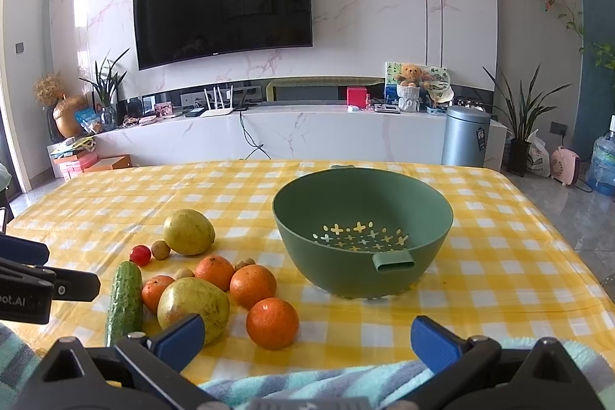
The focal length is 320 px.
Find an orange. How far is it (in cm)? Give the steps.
Location: (271, 319)
Edges: (246, 323), (298, 323)
Size in pixels = 298 - 246 = 52 px
Actual size ~ 4.6 cm
Distance from the camera = focal length * actual size / size in pixels = 320 * 4.6 / 52 = 28.3 cm
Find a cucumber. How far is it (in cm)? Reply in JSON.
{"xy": [124, 316], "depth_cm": 26.4}
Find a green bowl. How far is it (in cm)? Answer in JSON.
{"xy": [362, 232], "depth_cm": 43.3}
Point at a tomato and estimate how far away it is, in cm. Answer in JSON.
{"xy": [141, 255], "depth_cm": 38.1}
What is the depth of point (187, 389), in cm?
6.3
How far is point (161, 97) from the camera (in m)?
2.00
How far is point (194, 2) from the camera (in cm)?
150.2
